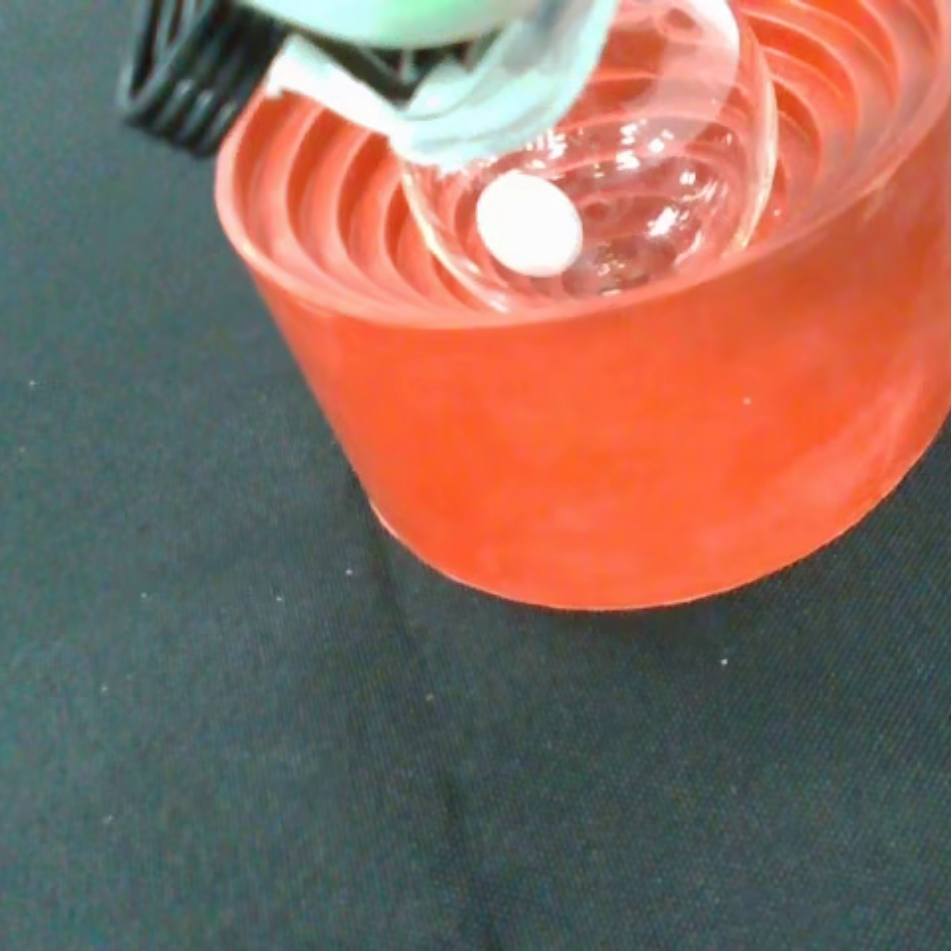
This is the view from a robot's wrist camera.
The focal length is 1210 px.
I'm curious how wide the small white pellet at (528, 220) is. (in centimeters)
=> It measures about 1.3 cm.
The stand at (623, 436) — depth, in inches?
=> The stand at (623, 436) sits about 5.3 in away.
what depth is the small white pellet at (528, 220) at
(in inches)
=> Close to 5.6 in.
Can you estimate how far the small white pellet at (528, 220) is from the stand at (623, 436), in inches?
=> The distance is about 1.1 in.
